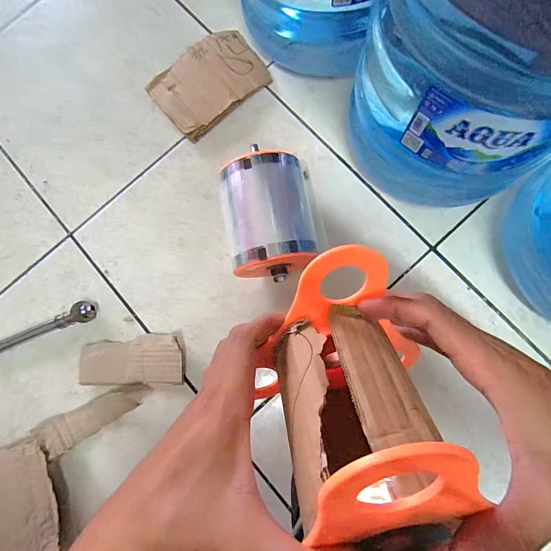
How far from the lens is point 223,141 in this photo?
54.3 centimetres

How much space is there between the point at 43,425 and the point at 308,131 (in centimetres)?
59.7

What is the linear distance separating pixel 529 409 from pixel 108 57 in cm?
75.3

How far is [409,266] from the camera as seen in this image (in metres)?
0.505

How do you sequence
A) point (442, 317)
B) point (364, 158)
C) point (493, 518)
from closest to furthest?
point (493, 518), point (442, 317), point (364, 158)

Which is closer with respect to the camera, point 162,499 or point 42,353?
point 162,499

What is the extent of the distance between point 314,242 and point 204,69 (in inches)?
14.51

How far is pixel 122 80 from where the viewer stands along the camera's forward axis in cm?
57.9

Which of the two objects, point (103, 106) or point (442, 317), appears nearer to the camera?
point (442, 317)

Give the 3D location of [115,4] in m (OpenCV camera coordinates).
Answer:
(-0.302, -0.511, 0.630)

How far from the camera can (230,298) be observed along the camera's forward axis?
1.695 feet

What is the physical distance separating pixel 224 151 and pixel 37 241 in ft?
1.105

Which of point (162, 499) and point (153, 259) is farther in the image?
point (153, 259)

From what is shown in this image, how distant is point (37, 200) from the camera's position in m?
0.558

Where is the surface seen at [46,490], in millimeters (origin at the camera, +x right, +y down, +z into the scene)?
(-320, 301, 467)

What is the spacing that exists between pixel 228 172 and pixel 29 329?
394mm

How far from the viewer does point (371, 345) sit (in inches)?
8.18

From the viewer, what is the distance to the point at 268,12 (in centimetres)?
51.2

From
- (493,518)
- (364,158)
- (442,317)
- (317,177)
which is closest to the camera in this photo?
(493,518)

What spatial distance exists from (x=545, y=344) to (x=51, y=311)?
2.405ft

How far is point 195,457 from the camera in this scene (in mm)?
174

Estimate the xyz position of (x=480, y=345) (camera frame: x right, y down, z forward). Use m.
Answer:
(0.113, 0.039, 0.184)

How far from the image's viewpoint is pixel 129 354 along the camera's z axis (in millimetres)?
495
